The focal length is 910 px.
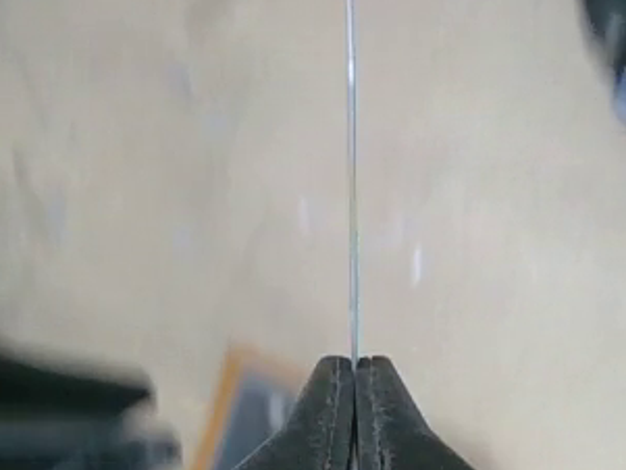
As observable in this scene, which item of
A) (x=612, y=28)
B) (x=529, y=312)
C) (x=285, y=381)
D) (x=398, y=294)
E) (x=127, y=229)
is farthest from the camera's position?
(x=127, y=229)

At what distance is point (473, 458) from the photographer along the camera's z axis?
38.8 cm

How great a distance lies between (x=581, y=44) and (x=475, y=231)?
9.5 centimetres

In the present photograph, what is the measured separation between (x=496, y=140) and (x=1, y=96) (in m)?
0.372

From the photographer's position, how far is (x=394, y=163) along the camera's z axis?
0.439 metres

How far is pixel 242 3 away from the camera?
0.518 meters

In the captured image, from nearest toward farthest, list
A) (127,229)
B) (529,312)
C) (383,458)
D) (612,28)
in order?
1. (383,458)
2. (612,28)
3. (529,312)
4. (127,229)

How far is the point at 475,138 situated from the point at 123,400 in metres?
0.195

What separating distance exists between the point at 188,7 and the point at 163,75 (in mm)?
43

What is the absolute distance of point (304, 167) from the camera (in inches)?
18.53

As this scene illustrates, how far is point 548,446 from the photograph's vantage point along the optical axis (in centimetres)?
37.0

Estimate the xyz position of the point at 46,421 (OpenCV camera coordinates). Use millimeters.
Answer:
(-105, 74, 361)

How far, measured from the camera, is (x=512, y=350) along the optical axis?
387mm

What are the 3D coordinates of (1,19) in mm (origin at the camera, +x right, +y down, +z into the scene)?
(-216, -149, 648)

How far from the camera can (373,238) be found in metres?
0.439

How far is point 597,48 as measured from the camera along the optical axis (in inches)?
13.22

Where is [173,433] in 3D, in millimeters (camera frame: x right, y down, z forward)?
(-74, 107, 488)

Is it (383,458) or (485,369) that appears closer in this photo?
(383,458)

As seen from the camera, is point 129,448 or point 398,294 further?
point 398,294

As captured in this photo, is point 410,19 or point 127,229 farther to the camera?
point 127,229

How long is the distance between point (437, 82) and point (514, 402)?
15.7 cm

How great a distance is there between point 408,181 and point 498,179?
0.047 m

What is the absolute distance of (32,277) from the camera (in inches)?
22.76
